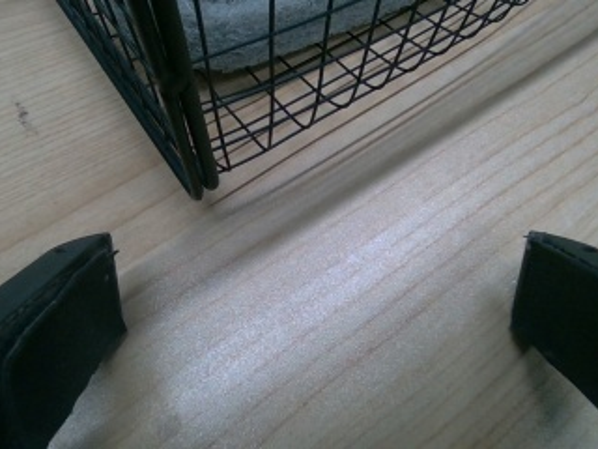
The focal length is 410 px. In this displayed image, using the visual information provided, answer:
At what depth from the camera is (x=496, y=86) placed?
0.136 m

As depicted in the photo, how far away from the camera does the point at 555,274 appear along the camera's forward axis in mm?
78

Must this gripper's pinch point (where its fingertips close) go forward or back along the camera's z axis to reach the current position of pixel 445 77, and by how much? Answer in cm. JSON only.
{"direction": "forward", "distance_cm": 2.3}

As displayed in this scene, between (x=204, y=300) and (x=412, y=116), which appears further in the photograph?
(x=412, y=116)

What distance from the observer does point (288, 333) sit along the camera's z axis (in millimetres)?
96

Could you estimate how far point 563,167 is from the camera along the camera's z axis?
12.2 cm

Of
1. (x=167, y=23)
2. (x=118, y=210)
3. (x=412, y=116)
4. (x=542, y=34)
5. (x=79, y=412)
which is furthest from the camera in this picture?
(x=542, y=34)

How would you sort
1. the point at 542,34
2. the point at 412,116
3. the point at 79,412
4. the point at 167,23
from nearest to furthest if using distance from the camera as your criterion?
the point at 167,23 → the point at 79,412 → the point at 412,116 → the point at 542,34

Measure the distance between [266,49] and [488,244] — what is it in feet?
0.278

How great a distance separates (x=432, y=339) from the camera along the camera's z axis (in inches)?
3.84

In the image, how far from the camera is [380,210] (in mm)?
113

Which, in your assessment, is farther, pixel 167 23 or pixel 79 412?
pixel 79 412

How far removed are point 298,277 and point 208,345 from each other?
0.027 metres

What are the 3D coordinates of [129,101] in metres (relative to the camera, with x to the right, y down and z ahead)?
(-0.052, -0.038, 0.122)

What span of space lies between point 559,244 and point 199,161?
74 millimetres

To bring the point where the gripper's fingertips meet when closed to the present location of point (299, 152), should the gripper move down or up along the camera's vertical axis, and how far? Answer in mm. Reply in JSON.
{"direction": "up", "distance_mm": 29}

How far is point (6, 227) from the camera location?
0.104 meters

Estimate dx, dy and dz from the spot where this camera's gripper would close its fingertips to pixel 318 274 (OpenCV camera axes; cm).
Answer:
(0.3, 0.5, -1.1)

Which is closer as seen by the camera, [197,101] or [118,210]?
[197,101]

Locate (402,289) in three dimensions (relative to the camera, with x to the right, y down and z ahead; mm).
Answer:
(26, 16, 103)

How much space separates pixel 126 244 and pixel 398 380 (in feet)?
0.246

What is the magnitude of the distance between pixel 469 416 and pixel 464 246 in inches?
1.62

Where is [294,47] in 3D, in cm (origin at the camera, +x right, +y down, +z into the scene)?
(-0.2, -5.8, 13.2)

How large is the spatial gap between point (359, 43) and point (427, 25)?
0.089ft

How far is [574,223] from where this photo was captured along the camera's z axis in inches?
4.48

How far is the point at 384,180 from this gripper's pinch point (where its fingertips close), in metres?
0.030

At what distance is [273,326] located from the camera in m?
0.097
